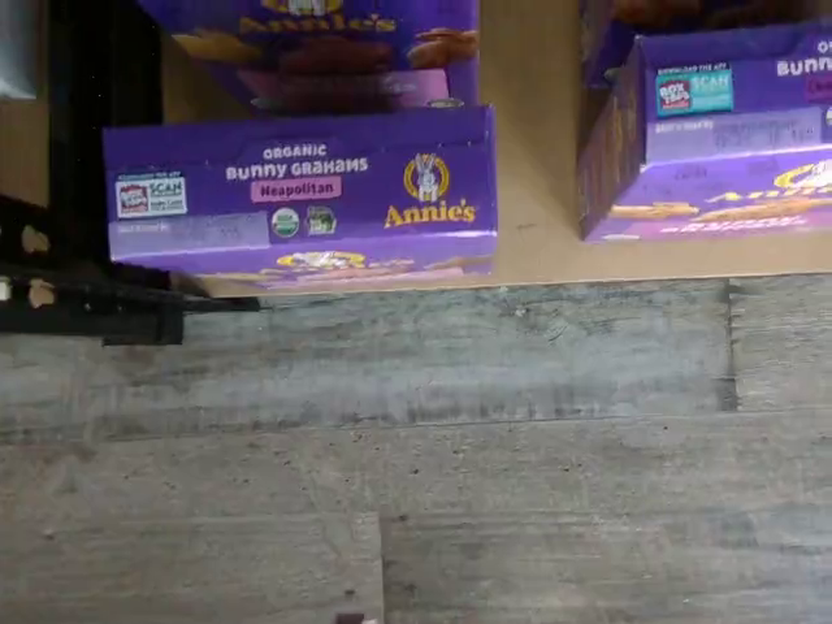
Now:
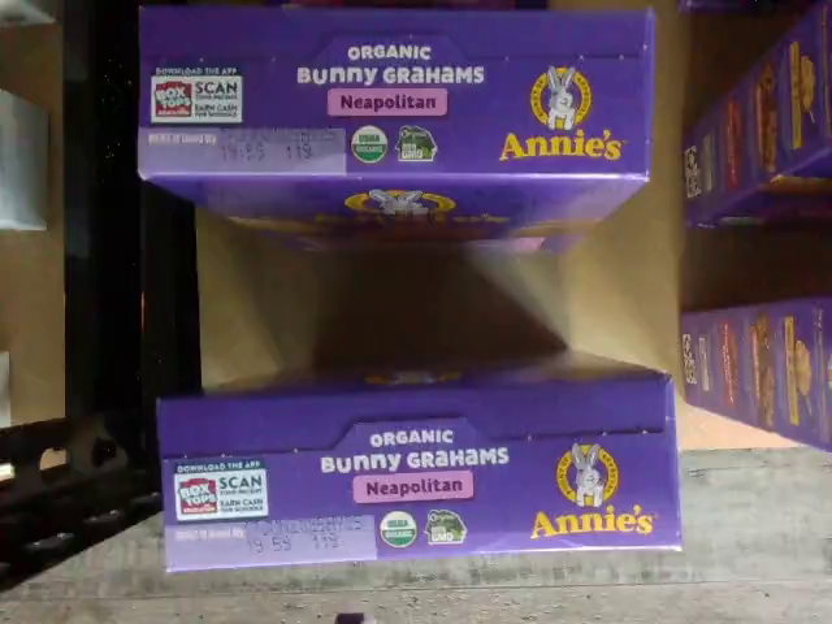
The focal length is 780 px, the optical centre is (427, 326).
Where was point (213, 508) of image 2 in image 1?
[143, 209]
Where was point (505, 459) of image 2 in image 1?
[362, 168]
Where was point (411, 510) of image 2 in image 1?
[292, 208]
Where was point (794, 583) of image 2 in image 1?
[690, 417]
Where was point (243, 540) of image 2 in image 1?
[166, 233]
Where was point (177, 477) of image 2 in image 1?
[116, 186]
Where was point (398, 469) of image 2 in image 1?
[282, 177]
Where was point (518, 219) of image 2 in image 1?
[402, 28]
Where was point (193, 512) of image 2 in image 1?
[128, 212]
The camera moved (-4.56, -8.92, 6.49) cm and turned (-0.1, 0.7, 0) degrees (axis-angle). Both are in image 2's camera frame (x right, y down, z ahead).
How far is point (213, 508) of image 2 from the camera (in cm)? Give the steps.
Same point in image 1: (143, 209)
Lens distortion: small
Corrected for the turn = (143, 209) rotated by (0.1, -0.7, 0) degrees = (132, 207)
Shift in y = 207 - 508 = -301 px
Pixels from centre = 207 - 326 = -119 px
Depth = (focal length · move down - pixels from centre · move ahead) / shift = (780 · (-8.92) - (-119) · 6.49) / (-301) = (-6957.6 - (-772.31)) / (-301) = -6185.29 / (-301) = 20.5 cm
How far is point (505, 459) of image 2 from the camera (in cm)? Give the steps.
Same point in image 1: (362, 168)
Lens distortion: small
Corrected for the turn = (362, 168) rotated by (0.1, -0.7, 0) degrees = (352, 166)
Shift in y = 166 - 459 = -293 px
Pixels from centre = 166 - 326 = -160 px
Depth = (focal length · move down - pixels from centre · move ahead) / shift = (780 · (-8.92) - (-160) · 6.49) / (-293) = (-6957.6 - (-1038.4)) / (-293) = -5919.2 / (-293) = 20.2 cm
